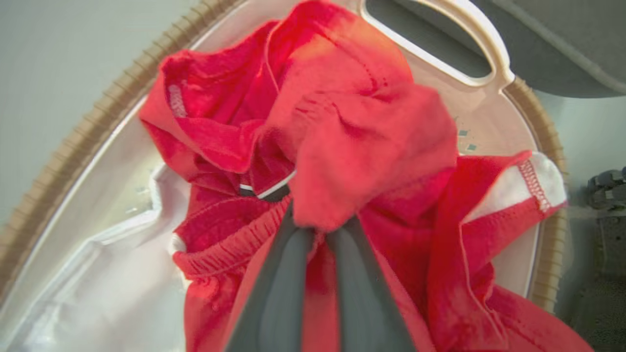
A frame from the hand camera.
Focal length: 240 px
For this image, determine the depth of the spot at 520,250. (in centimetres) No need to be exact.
The depth is 14 centimetres.
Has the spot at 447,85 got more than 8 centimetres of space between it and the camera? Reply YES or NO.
YES
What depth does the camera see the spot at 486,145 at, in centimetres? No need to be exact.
Roughly 19 centimetres from the viewpoint.
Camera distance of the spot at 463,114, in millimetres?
The camera is 188 millimetres from the spot at 463,114.
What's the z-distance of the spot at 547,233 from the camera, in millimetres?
Maybe 132 millimetres.
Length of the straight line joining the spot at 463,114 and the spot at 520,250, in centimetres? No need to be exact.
That's roughly 11 centimetres.
